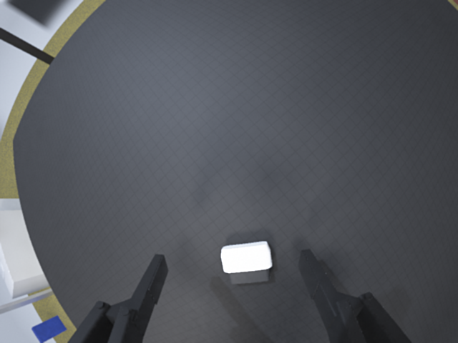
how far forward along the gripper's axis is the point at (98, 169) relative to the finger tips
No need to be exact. Roughly 0.08 m.
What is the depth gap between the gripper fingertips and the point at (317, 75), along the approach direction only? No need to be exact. Roughly 0.07 m.
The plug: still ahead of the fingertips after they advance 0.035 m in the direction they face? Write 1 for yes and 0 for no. 0
